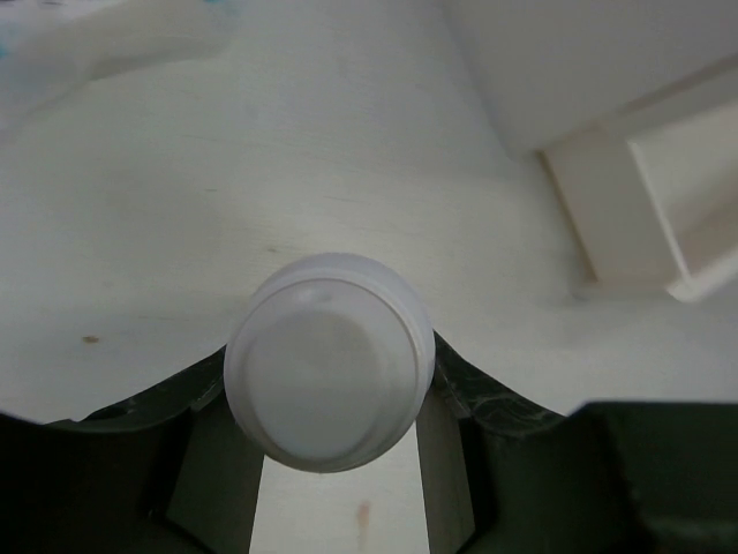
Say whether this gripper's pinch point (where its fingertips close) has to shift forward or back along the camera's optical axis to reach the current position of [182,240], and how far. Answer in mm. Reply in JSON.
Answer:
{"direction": "forward", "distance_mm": 101}

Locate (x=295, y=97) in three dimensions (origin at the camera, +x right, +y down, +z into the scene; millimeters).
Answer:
(-39, -111, 273)

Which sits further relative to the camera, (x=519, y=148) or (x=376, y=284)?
(x=519, y=148)

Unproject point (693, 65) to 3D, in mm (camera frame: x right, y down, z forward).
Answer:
(143, -93, 193)

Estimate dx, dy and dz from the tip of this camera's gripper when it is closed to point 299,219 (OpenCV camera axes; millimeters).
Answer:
(-31, -53, 122)

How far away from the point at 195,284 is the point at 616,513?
0.245m

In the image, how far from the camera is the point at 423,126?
0.979ft

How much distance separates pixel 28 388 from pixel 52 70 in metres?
0.156

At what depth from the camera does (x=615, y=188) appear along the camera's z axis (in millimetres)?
277

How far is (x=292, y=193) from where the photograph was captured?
270 mm

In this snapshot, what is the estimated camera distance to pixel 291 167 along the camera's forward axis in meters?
0.270

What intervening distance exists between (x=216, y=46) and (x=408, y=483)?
11.36 inches

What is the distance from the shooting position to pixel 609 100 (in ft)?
0.768

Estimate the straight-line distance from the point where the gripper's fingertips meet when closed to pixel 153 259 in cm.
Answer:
14.7

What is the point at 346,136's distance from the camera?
28.2cm

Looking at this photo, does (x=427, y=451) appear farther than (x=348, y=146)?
No

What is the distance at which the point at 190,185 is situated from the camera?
0.829 ft

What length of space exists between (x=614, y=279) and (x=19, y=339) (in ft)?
1.173

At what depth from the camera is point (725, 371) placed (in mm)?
379

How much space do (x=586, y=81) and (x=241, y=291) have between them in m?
0.220

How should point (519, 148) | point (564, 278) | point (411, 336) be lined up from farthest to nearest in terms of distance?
point (564, 278) → point (519, 148) → point (411, 336)

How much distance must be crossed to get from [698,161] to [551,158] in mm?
166

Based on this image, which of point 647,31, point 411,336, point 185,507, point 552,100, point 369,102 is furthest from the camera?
point 369,102

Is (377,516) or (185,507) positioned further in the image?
(377,516)

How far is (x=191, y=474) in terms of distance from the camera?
7.6cm

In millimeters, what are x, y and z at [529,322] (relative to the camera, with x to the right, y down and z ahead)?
(120, 29, 319)

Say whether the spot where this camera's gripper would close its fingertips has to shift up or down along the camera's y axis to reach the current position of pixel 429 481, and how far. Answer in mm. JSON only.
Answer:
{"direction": "down", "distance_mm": 32}
